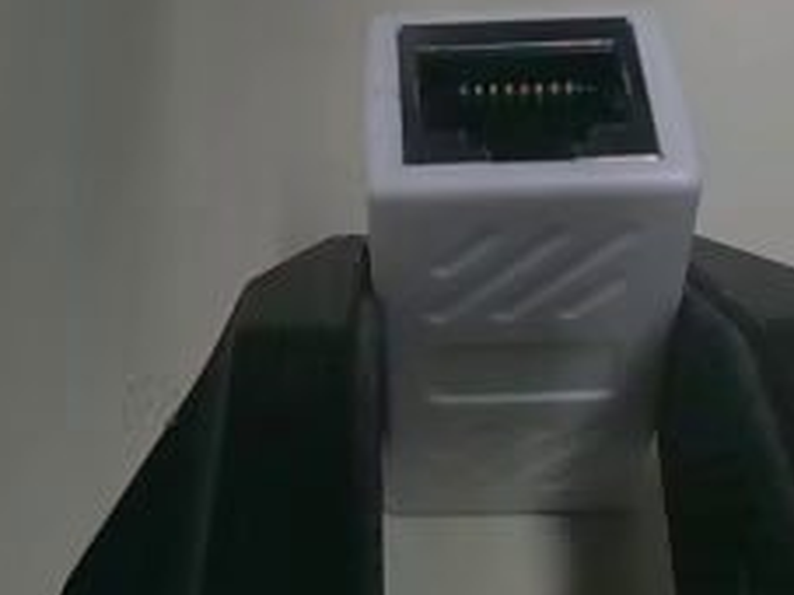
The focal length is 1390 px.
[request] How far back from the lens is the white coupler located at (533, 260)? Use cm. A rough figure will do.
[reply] Roughly 8 cm from the viewpoint.
